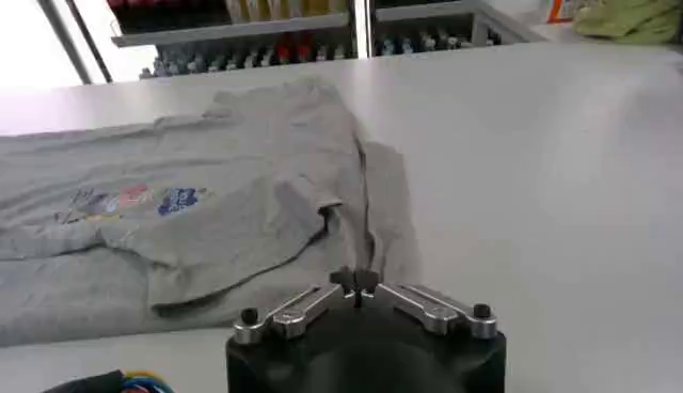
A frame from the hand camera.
Say how far the spot at pixel (251, 19) is from the grey T-shirt near (204, 214). Tell me briefly.
About 1189 millimetres apart.
Which lies at the greater depth: the grey T-shirt near (204, 214) or the spot at pixel (567, 97)? Answer in a sentence.
The spot at pixel (567, 97) is further.
Which one is farther, camera-wise: the spot at pixel (98, 116) or the spot at pixel (168, 53)? Tell me briefly.
Probably the spot at pixel (168, 53).
Estimate the camera's range to the spot at pixel (308, 36). Tell me briefly.
Around 1441 millimetres.
